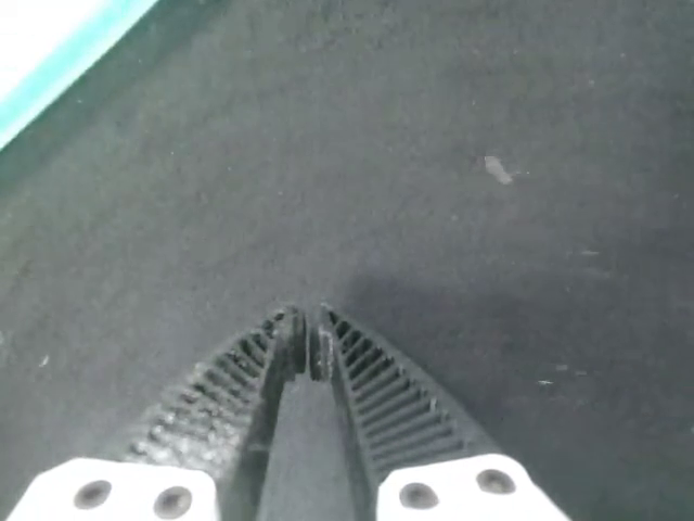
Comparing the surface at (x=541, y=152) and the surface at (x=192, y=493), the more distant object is the surface at (x=541, y=152).
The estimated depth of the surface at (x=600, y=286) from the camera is 12.7 centimeters.
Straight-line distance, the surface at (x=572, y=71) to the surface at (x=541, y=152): 2.3 centimeters.
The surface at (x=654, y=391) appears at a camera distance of 12.3 centimeters.
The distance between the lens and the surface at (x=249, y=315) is 14.1 centimeters.
